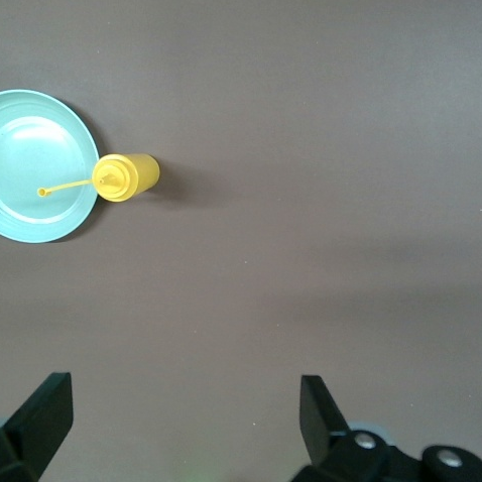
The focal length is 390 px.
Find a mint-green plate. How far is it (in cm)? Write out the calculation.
Position in the image: (23, 143)
Endpoints: (21, 241), (29, 91)
Apparent size = sqrt((29 - 21)**2 + (241 - 91)**2) = 150 px
True size ~ 19.8 cm
Distance = focal length * true size / apparent size = 390 * 19.8 / 150 = 51.5 cm
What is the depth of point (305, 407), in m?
0.144
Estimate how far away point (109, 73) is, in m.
0.503
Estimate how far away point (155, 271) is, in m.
0.559
